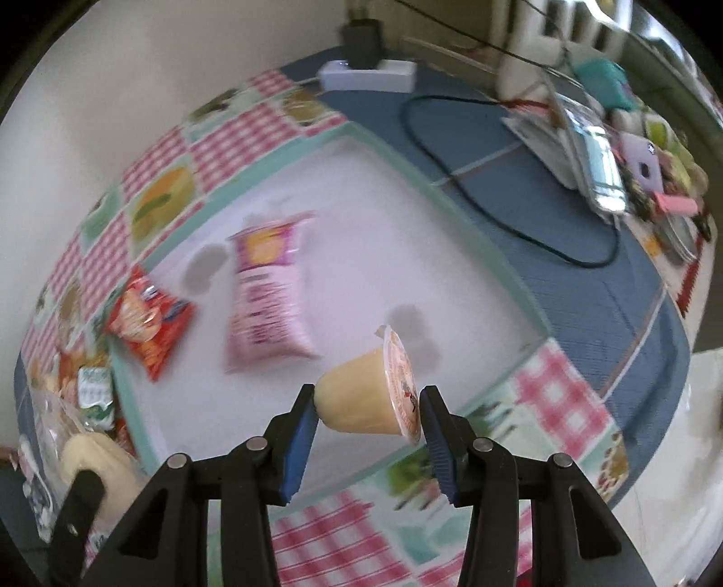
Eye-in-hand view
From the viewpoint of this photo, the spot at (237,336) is 15.3 centimetres away.
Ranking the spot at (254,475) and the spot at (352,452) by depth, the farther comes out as the spot at (352,452).
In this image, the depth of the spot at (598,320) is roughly 16.2 centimetres.
